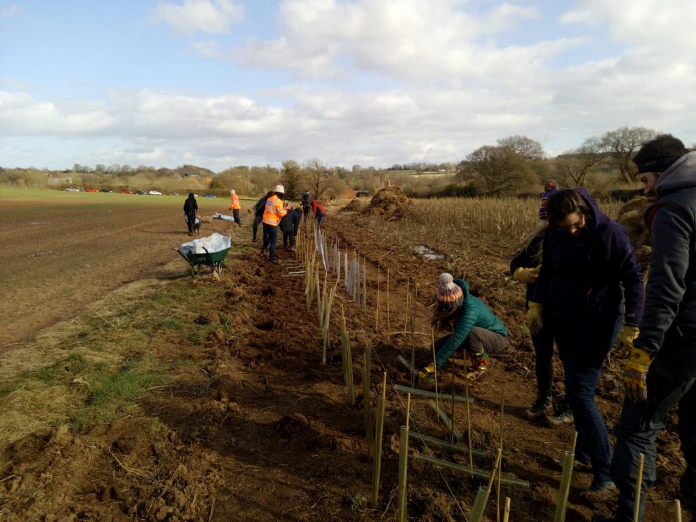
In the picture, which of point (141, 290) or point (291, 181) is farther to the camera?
point (291, 181)

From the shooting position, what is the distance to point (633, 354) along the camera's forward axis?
6.05ft

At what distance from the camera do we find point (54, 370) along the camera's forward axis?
12.2 feet

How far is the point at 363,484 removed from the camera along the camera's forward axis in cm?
243

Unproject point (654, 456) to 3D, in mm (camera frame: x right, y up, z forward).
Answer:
(1343, -857, 1902)

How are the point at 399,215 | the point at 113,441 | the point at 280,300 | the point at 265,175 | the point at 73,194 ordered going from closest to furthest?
1. the point at 113,441
2. the point at 280,300
3. the point at 399,215
4. the point at 73,194
5. the point at 265,175

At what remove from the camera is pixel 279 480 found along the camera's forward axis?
2.50 meters

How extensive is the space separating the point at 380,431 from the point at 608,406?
2.24 m

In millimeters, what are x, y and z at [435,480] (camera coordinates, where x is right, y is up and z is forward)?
(494, -1244, 2453)

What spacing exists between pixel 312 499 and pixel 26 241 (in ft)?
46.8

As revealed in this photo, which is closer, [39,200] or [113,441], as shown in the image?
[113,441]

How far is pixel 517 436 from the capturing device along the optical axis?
117 inches

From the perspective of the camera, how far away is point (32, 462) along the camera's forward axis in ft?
8.45

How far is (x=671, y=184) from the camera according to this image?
176 centimetres

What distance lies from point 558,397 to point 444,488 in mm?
1569

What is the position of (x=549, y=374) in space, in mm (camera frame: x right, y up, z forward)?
(1433, -809, 3082)

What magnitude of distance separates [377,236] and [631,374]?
508 inches

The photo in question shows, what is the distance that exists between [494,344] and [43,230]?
17.1 metres

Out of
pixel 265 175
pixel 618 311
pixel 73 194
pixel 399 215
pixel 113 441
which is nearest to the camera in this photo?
pixel 618 311

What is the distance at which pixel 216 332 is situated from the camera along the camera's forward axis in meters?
4.64

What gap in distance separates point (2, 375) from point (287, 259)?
6.04 metres

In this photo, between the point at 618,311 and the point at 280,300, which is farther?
the point at 280,300

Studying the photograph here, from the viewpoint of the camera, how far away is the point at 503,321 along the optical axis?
5.39 m
